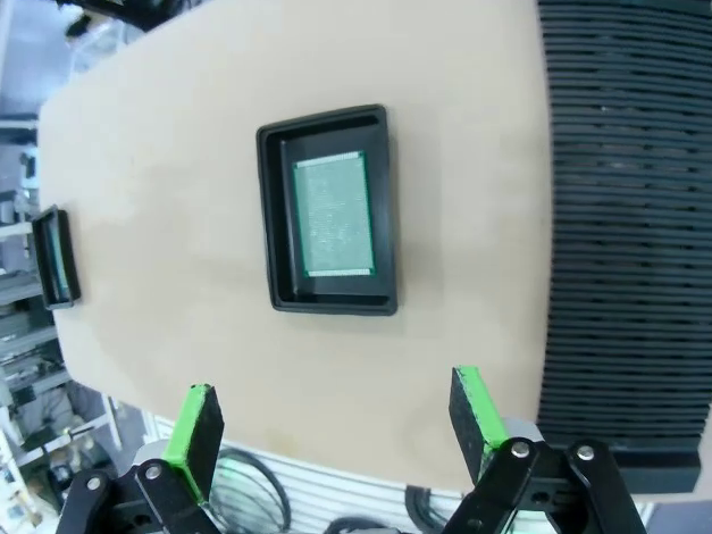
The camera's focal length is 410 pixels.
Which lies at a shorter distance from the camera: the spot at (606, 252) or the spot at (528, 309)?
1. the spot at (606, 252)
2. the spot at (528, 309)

1

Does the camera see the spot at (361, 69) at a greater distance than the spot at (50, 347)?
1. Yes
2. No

2

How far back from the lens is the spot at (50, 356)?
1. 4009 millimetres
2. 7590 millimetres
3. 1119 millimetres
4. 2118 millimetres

4

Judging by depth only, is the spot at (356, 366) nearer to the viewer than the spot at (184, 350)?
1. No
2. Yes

2

